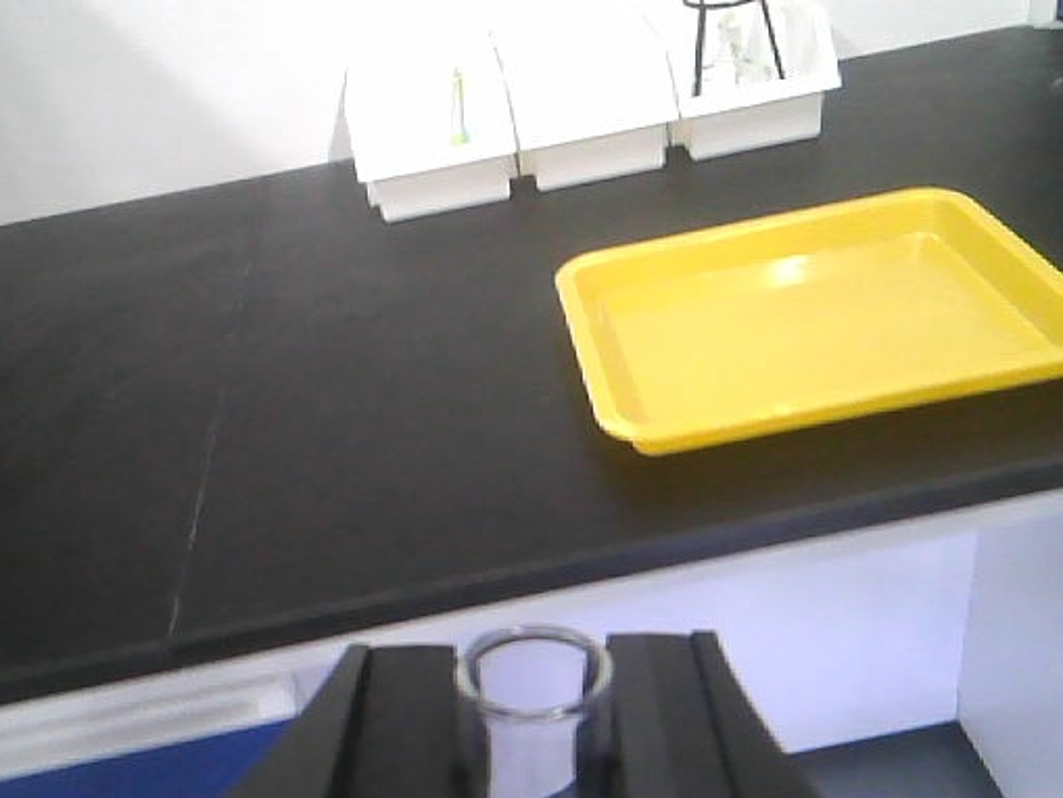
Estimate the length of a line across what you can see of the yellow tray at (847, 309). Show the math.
Physical size ≈ 32.2 cm
Edge pixels: (580, 361), (1055, 269)
Size in pixels = √((1055 - 580)² + (361 - 269)²) = 484 px
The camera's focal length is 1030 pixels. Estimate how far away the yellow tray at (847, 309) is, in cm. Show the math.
Depth = focal length × physical size / size in pixels = 1030 × 32.2 / 484 = 68.5 cm
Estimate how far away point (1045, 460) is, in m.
0.59
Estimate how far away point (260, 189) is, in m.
1.15
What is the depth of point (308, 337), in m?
0.85
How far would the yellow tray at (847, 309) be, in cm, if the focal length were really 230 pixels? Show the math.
Depth = focal length × physical size / size in pixels = 230 × 32.2 / 484 = 15.3 cm
